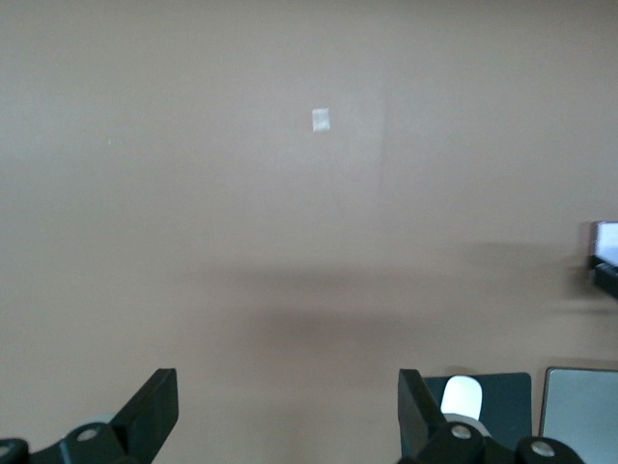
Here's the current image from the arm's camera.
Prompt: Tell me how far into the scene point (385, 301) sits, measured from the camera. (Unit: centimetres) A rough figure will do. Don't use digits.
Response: fifty-eight centimetres

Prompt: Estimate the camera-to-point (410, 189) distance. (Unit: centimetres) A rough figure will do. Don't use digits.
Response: fifty-five centimetres

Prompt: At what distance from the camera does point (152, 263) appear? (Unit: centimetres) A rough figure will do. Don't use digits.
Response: fifty-nine centimetres

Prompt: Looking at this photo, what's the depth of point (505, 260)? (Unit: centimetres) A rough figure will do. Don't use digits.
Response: fifty-six centimetres

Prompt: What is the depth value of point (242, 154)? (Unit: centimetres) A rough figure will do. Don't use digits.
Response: fifty-six centimetres

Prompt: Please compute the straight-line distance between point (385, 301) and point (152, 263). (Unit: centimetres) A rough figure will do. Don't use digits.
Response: thirty-seven centimetres

